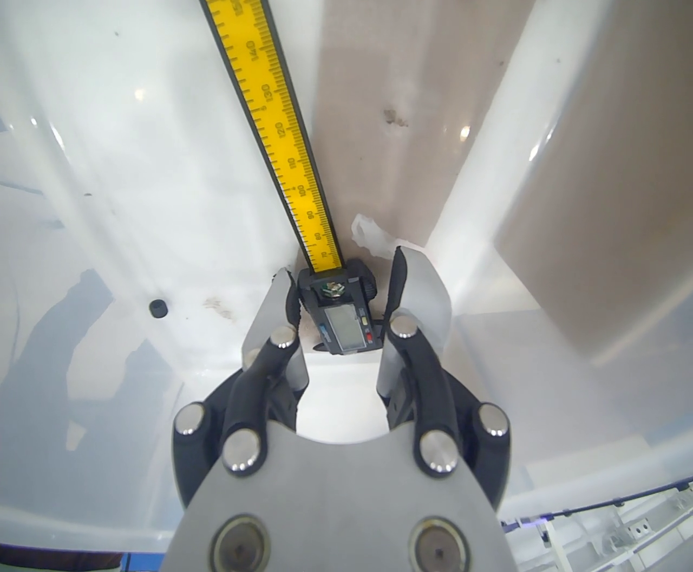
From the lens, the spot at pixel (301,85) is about 7.5 cm away.
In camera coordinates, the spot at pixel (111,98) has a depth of 7.1 cm.
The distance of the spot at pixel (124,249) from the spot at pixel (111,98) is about 6.1 cm.
